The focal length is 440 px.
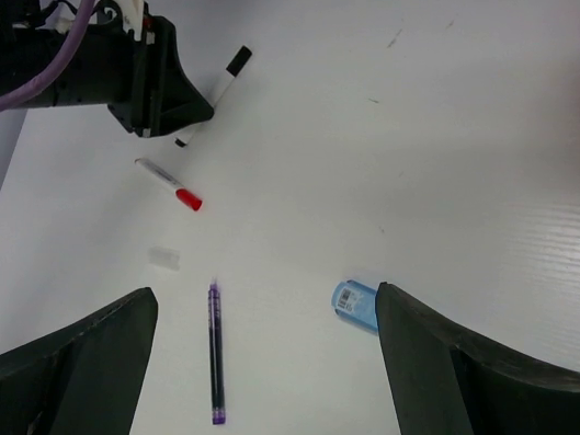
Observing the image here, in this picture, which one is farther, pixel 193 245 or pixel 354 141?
pixel 193 245

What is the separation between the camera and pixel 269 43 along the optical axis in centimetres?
43.3

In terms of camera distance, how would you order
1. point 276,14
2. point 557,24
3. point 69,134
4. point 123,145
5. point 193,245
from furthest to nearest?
point 69,134, point 123,145, point 276,14, point 193,245, point 557,24

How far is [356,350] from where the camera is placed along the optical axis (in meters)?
0.292

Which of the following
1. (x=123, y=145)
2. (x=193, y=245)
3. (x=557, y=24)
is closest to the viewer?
(x=557, y=24)

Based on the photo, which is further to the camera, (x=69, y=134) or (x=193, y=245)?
(x=69, y=134)

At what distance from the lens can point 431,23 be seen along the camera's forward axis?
33.7 centimetres

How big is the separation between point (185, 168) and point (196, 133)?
0.039 metres

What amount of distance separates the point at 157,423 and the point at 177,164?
25.4cm

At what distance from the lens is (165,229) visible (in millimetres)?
439

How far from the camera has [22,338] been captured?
1.753 feet

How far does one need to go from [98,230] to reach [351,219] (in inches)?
12.89

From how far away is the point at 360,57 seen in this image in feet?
1.199

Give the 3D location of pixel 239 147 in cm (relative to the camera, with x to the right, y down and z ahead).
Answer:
(-4.8, -6.6, 41.3)

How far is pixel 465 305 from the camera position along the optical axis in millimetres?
263

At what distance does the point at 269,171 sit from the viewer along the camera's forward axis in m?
0.383

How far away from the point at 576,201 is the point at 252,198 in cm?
23.9

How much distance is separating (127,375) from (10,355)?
3.7 cm

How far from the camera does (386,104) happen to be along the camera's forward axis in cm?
33.7

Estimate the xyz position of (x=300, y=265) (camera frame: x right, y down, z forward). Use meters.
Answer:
(0.008, 0.038, 0.336)

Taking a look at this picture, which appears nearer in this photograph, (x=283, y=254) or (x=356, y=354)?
(x=356, y=354)

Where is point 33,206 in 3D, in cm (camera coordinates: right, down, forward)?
(-37.2, -1.6, 61.6)

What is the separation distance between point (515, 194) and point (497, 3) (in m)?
0.143
